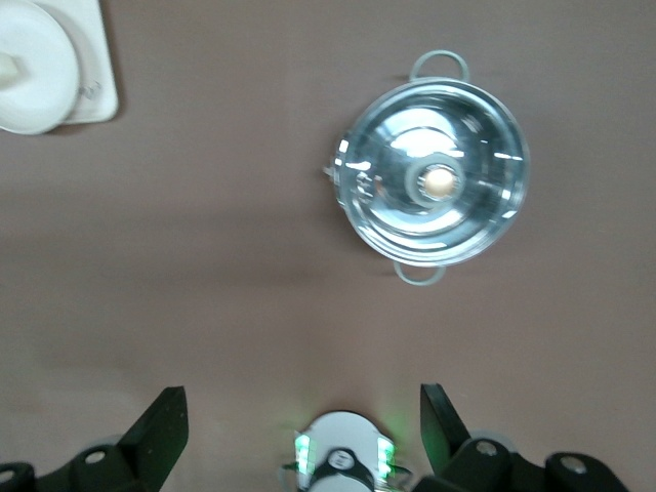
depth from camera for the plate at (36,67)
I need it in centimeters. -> 63.4 cm
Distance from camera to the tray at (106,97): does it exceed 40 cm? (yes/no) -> yes
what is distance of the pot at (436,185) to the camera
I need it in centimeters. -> 50.6 cm
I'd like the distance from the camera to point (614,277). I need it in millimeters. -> 665 mm
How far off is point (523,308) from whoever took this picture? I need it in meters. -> 0.693 m
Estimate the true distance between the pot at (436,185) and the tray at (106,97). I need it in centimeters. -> 54.5 cm
